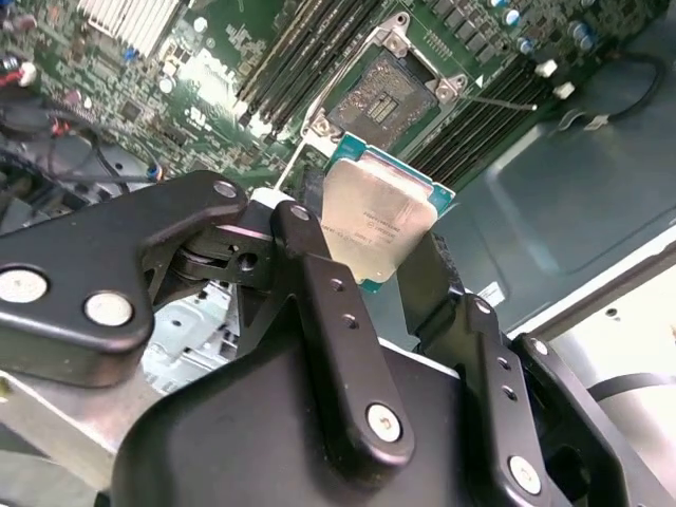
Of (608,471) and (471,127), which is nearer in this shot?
(608,471)

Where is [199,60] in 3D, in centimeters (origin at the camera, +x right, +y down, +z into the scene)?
(-8.8, -12.3, 26.9)

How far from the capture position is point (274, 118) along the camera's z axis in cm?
28.6

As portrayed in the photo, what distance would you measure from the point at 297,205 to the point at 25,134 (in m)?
0.268

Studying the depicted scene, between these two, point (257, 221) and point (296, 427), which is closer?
point (296, 427)

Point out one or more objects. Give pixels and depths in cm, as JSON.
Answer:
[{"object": "cpu", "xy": [374, 216], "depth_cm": 14.6}]

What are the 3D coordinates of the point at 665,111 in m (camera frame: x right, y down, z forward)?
(0.172, -0.073, 0.216)

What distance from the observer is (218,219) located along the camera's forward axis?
9.6cm

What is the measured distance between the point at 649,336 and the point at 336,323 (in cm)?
41.5

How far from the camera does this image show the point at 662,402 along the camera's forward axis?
0.326 metres

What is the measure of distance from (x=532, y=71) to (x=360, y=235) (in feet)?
0.660

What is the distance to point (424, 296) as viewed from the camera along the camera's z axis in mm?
136

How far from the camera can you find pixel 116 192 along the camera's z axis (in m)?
0.338

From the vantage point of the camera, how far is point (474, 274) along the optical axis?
10.43 inches

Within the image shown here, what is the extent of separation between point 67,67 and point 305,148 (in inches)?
6.44

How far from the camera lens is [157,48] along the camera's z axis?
26.4 centimetres

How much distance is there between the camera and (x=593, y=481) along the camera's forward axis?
0.084 m

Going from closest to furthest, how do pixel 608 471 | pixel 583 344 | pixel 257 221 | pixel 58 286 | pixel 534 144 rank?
pixel 58 286 < pixel 608 471 < pixel 257 221 < pixel 534 144 < pixel 583 344
